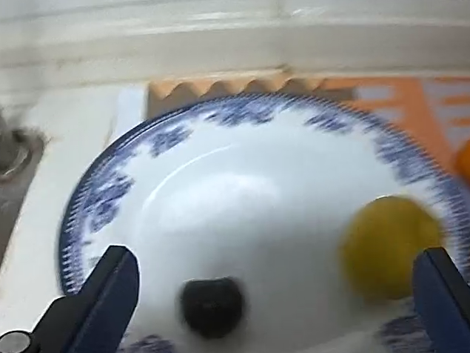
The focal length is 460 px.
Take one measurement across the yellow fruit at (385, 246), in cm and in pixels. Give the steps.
Physical size ≈ 4.7 cm
Edges: (357, 290), (416, 202)
Size in the image = √((416 − 357)² + (290 − 202)²) = 106 px
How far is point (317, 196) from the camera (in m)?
0.256
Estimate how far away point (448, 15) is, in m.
0.358
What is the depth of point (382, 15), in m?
0.354
